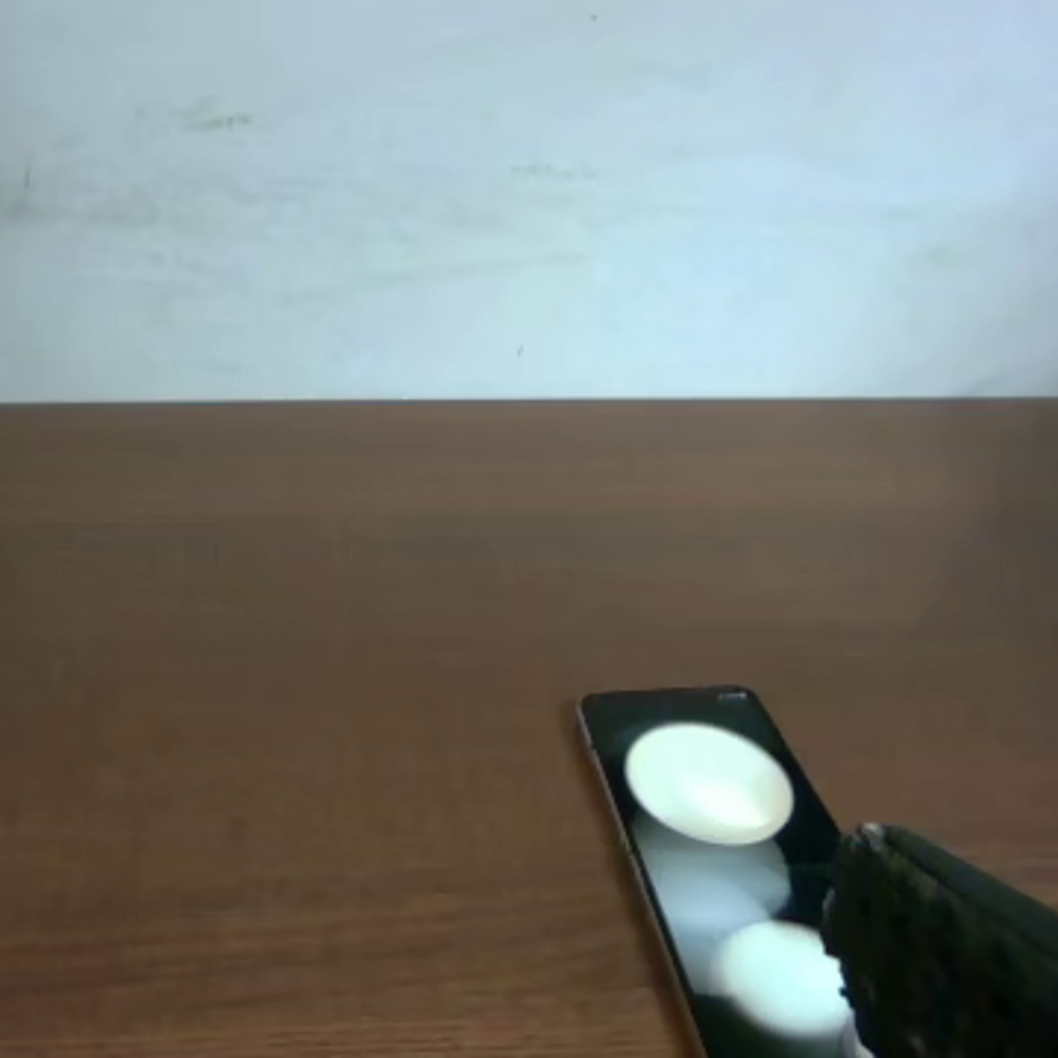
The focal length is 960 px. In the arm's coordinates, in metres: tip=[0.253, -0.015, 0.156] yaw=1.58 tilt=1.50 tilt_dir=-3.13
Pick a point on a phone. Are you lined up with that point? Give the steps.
Phone: pixel (739, 883)
Spot straight below the gripper: below the picture
Offset right in the picture ~ 0.103 m
Offset up in the picture ~ 0.133 m
Picture right, in the arm's axes = (cos(yaw), sin(yaw)) = (cos(1.58), sin(1.58)) = (-0.009, 1.000)
Picture up, in the arm's axes = (-sin(yaw), cos(yaw)) = (-1.000, -0.009)
Move = offset right * picture right + offset up * picture up = 0.103 * (-0.009, 1.000) + 0.133 * (-1.000, -0.009) = (-0.134, 0.102) m
New position = tip + move = (0.253, -0.015) + (-0.134, 0.102) = (0.119, 0.087) m
Distance to move = sqrt((-0.134)**2 + 0.102**2) = 0.168 m
Lined up (within 0.02 m)? 0.168 >= 0.02, so no
